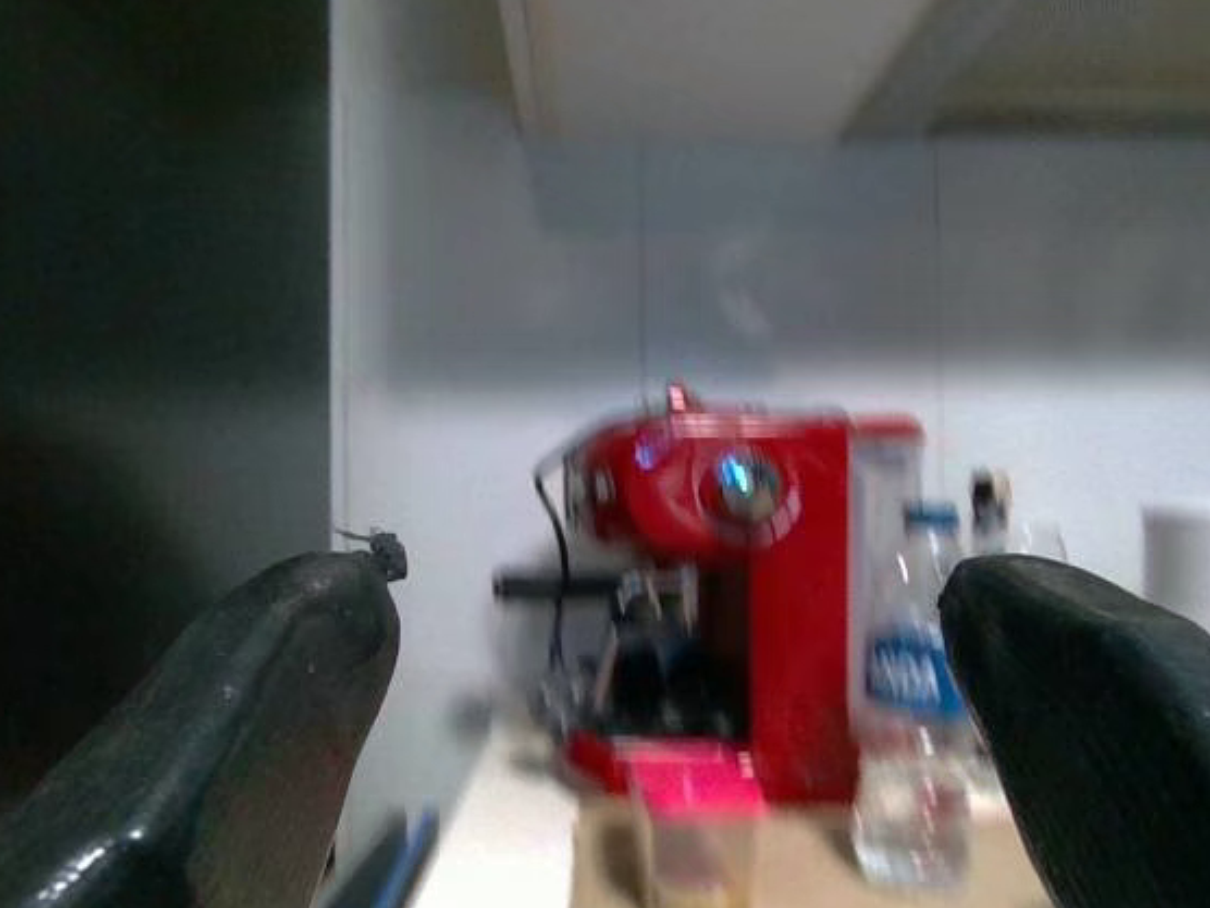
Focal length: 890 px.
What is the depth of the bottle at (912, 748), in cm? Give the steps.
Physical size ≈ 19.8 cm
Edge pixels: (909, 887), (918, 502)
Apparent size = sqrt((918 - 909)^2 + (887 - 502)^2) = 385 px
Distance = focal length * physical size / apparent size = 890 * 19.8 / 385 = 45.8 cm
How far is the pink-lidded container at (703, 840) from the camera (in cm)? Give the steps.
Physical size ≈ 5.4 cm
Edge pixels: (641, 843), (754, 838)
Apparent size = sqrt((754 - 641)^2 + (843 - 838)^2) = 113 px
Distance = focal length * physical size / apparent size = 890 * 5.4 / 113 = 42.5 cm
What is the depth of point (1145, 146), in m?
0.835
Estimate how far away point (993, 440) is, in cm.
82.5
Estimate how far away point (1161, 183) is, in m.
0.836
